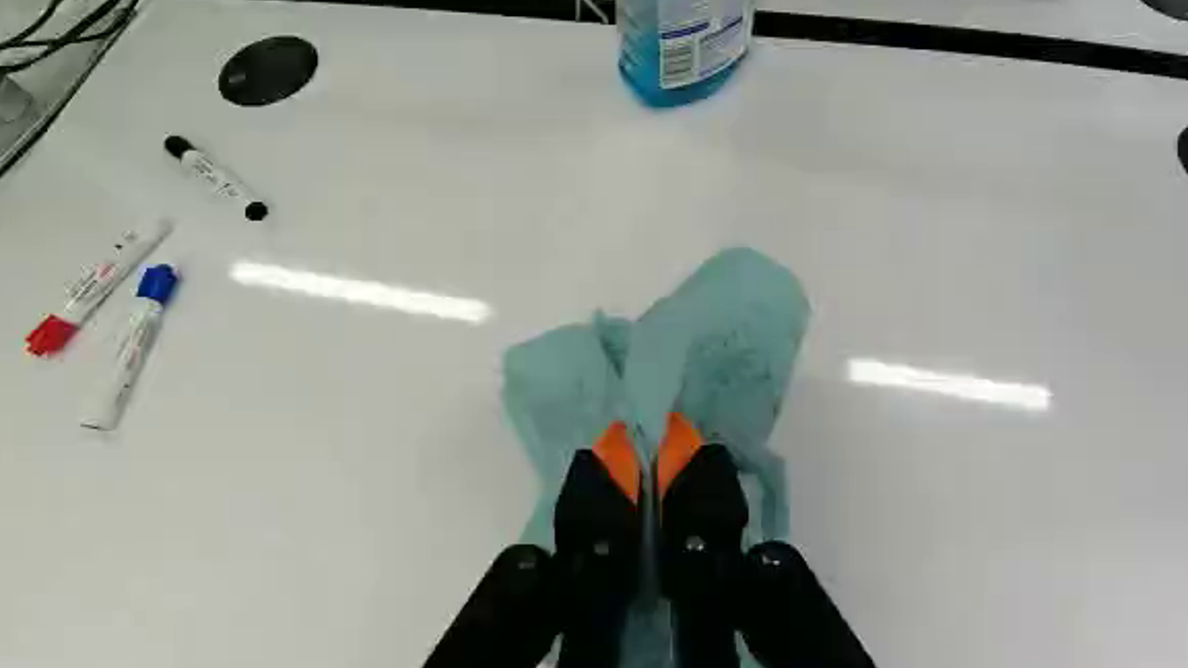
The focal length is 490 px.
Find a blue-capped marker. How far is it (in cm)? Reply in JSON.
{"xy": [159, 279], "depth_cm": 34.9}
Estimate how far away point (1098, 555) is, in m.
0.28
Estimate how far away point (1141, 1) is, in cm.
45.0
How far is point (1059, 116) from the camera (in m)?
0.40
